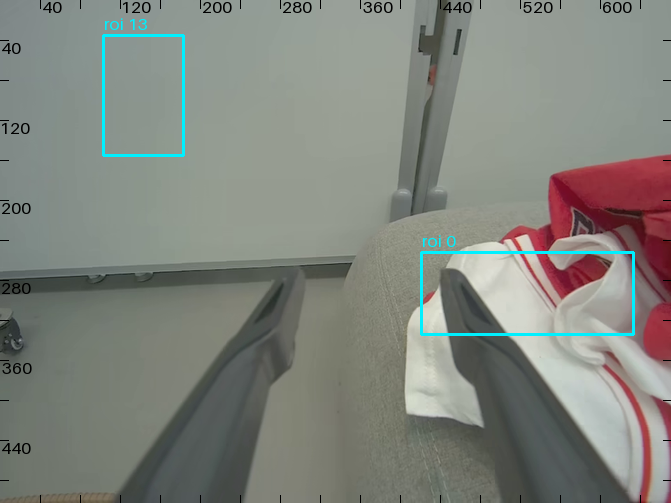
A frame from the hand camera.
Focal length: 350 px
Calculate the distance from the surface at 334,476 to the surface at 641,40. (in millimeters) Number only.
779
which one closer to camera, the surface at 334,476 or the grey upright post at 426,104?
surface at 334,476
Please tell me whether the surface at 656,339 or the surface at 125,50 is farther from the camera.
surface at 125,50
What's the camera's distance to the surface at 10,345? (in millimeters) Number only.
602
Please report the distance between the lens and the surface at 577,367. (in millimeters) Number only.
146
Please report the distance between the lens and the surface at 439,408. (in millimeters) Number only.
181
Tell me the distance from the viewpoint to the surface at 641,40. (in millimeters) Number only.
466
